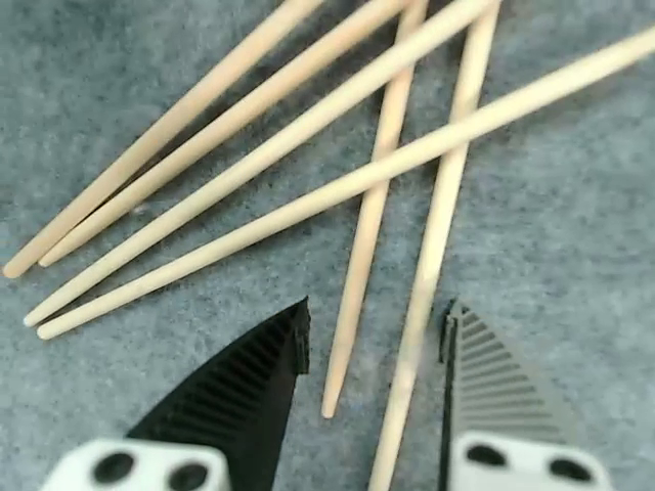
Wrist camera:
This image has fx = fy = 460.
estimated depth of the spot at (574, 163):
12 centimeters.
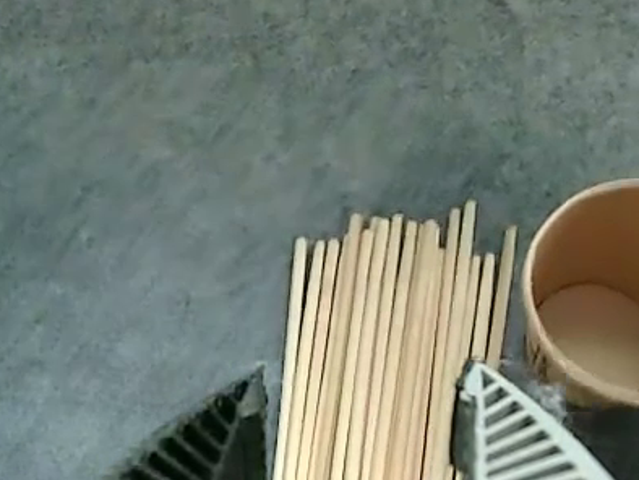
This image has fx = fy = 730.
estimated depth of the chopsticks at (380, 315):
32 centimeters.
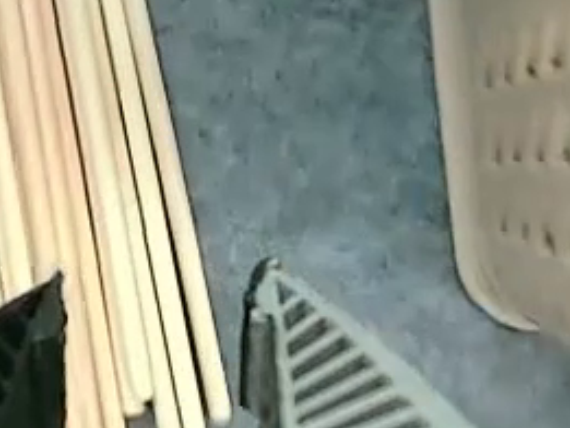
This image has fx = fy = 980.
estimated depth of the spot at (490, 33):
21 centimeters.
